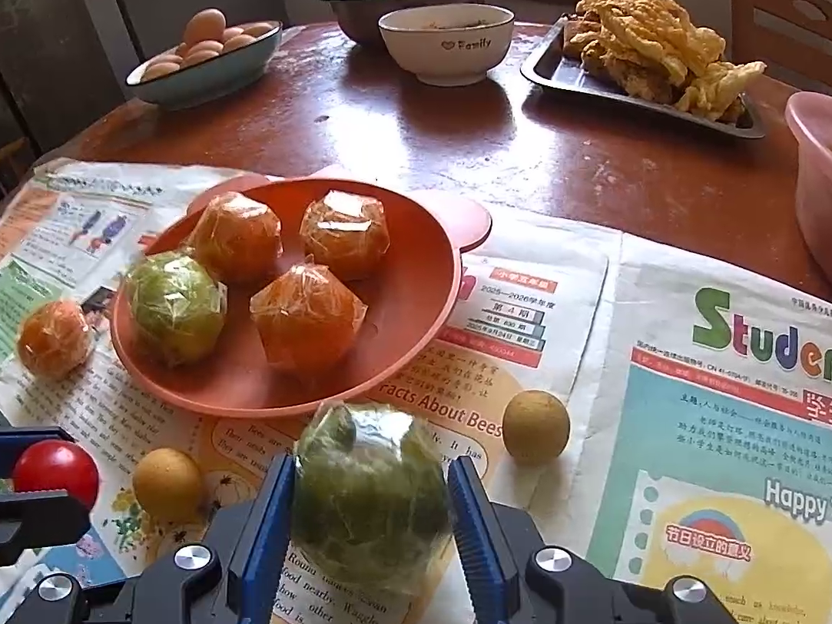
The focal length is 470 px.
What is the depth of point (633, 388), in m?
0.156
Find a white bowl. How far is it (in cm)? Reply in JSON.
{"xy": [447, 45], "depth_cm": 29.6}
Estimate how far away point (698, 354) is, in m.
0.157
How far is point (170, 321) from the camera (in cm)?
16.6
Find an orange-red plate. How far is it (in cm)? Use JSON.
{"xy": [413, 292], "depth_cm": 18.7}
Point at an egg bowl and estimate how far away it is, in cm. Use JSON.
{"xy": [200, 84], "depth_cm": 39.2}
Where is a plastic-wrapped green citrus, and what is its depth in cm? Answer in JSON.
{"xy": [370, 506], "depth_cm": 9.5}
